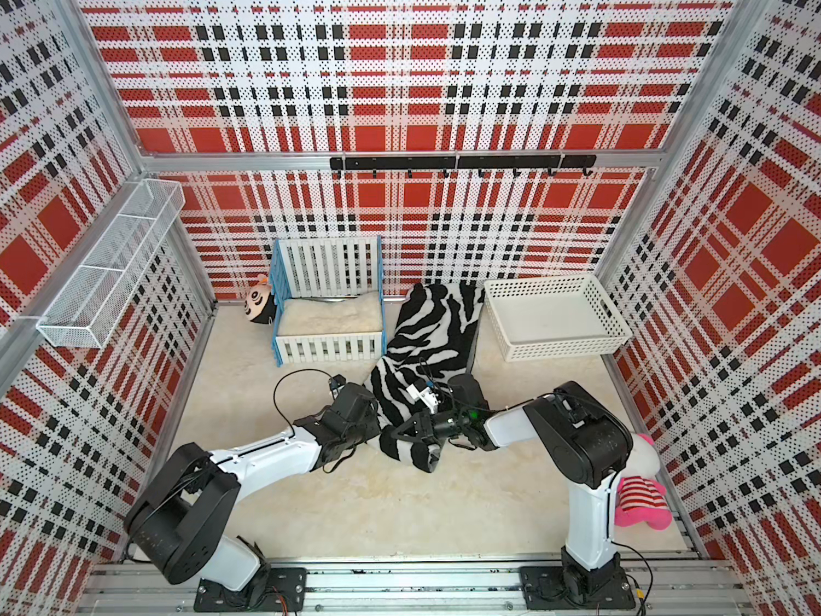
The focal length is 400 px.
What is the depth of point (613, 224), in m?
1.068
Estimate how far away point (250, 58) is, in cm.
77.4
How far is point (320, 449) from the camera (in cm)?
62.5
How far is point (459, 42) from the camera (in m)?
0.758
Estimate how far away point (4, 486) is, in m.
0.600
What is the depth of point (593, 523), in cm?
59.0
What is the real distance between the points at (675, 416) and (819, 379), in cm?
32.1
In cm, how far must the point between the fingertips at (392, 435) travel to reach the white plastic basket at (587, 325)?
69.4
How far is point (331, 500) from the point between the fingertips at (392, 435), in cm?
19.0
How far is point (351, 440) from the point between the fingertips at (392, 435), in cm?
19.7
